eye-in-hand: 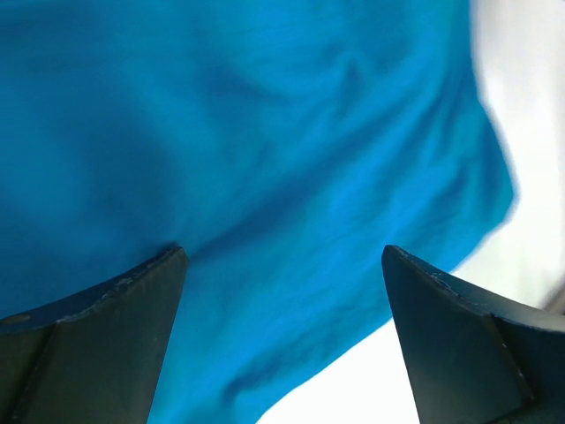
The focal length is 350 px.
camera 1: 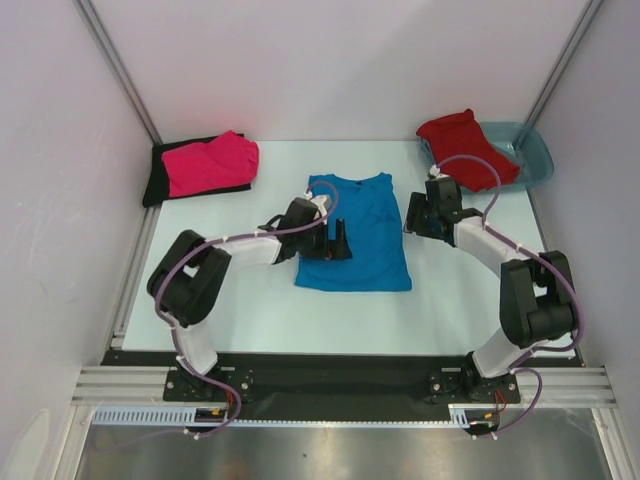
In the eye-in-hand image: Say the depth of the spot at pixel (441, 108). Somewhere near 21 centimeters.
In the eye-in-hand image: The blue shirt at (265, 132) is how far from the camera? Roughly 16 centimeters.
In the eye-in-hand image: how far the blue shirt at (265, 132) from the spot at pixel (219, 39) Looks like 4 centimeters.
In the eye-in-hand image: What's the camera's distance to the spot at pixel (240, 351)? Approximately 18 centimeters.
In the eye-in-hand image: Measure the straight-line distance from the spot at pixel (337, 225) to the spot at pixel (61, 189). 13 centimeters
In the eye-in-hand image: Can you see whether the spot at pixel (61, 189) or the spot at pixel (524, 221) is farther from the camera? That's the spot at pixel (524, 221).
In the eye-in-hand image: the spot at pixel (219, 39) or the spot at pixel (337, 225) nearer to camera Pretty sure it's the spot at pixel (219, 39).
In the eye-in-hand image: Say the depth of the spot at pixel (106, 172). About 13 centimeters from the camera.
